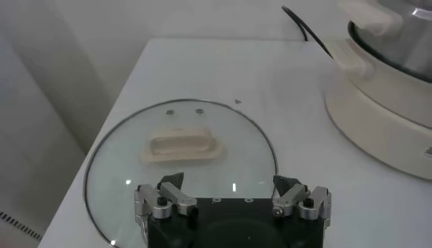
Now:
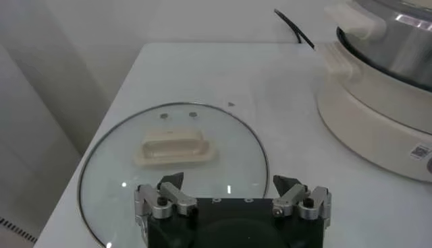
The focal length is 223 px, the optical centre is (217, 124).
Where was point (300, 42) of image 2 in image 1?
[306, 40]
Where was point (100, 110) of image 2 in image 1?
[104, 107]
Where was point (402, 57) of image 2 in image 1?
[419, 54]
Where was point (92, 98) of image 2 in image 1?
[96, 94]
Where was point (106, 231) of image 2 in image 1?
[111, 228]
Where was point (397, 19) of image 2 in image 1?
[413, 13]
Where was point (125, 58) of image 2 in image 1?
[130, 54]
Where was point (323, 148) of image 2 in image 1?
[332, 147]
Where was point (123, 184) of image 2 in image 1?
[127, 182]
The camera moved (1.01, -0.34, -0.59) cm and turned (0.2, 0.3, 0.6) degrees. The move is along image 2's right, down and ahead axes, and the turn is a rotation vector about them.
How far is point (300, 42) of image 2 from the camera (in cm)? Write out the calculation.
Match in image 1: (306, 40)
Lens distortion: small
With the camera's turn undone = (306, 40) rotated by (-0.2, -0.3, -0.6) degrees = (304, 40)
Shift in x = 304 - 300 = 4 px, too small to triangulate
Depth by eye ≈ 64.1 cm
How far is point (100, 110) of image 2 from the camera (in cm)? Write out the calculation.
Match in image 1: (104, 107)
Lens distortion: small
With the camera's turn undone = (104, 107) rotated by (-0.2, -0.3, -0.6) degrees = (102, 109)
Shift in x = 102 - 100 = 2 px, too small to triangulate
Depth by eye ≈ 80.5 cm
